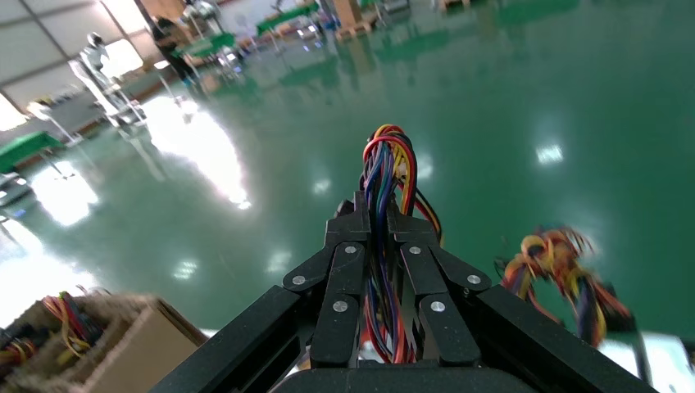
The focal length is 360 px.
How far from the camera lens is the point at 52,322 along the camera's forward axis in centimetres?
51.9

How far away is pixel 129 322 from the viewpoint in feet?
1.49

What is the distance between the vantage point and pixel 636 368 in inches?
12.66

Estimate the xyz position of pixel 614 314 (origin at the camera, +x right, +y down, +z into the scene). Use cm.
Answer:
(26.8, 11.6, 35.9)

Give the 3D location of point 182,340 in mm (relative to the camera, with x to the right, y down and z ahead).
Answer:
(-208, 174, 441)

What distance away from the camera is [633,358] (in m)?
0.33

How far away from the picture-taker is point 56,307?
1.515ft

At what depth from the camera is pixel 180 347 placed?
1.433ft

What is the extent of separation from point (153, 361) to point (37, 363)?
0.17 meters

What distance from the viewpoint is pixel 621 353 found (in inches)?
13.20

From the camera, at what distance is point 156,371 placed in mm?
405

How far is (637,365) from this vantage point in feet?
1.06

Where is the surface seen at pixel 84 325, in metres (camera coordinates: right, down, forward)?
(-0.350, 0.165, 0.467)
